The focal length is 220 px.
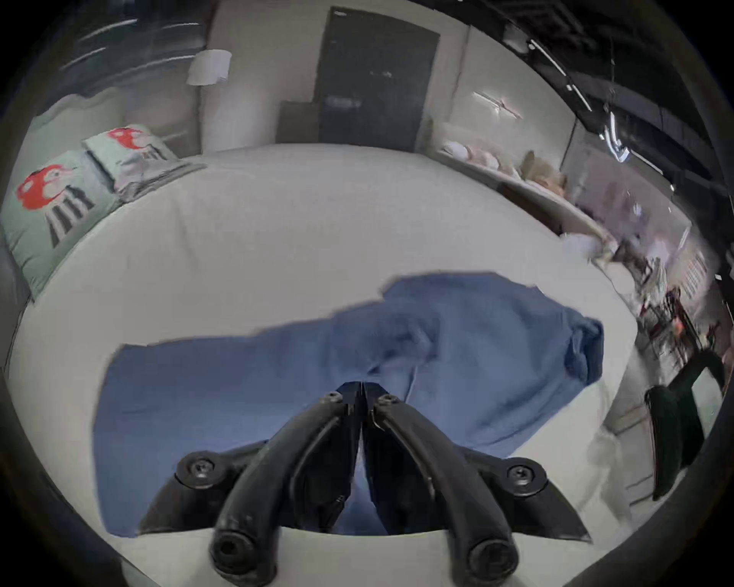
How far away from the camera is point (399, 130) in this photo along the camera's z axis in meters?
2.345

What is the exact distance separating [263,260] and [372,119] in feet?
9.529

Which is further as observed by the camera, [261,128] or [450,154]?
[450,154]

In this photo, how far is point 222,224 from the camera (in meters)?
0.268

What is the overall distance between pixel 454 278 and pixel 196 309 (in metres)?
0.278

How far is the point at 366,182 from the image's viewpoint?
1.584 ft

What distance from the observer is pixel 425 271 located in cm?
25.0

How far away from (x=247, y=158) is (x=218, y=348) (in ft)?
2.715

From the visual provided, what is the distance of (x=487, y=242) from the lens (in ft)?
1.152

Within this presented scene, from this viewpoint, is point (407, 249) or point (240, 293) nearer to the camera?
point (240, 293)

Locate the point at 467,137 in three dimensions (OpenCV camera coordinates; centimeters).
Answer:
(142.9, -222.8, 237.8)

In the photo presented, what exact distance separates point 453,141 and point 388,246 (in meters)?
3.070

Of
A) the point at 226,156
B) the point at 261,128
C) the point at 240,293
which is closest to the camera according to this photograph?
the point at 240,293

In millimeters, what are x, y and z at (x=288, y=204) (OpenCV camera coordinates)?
(-134, -153, 337)

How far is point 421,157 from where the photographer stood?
1.144 m

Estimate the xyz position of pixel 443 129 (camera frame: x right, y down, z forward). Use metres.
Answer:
(1.022, -2.196, 2.263)

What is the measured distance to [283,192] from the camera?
14.75 inches

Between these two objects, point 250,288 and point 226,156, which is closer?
point 250,288

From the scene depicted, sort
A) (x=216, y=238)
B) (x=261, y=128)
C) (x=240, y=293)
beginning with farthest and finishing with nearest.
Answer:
(x=261, y=128), (x=216, y=238), (x=240, y=293)

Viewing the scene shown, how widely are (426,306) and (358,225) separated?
167mm

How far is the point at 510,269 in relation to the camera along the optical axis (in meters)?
0.296

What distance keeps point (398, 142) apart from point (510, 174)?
5.704 ft

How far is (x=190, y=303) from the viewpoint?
163mm
